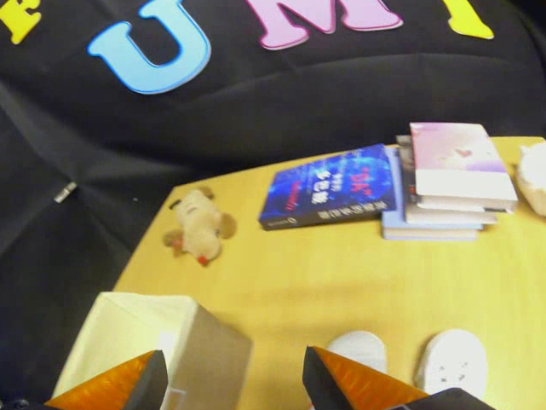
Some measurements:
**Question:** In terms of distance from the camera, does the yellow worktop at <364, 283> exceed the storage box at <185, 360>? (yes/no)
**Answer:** Yes.

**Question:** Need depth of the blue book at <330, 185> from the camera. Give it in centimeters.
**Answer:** ~52.1 cm.

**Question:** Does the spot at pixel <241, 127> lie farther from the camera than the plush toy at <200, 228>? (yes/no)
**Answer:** Yes.

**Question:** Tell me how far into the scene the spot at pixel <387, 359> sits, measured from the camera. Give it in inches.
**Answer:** ~11.0 in.

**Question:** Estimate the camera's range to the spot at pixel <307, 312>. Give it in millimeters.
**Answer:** ~387 mm.

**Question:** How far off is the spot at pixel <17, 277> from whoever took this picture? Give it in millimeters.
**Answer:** ~632 mm.

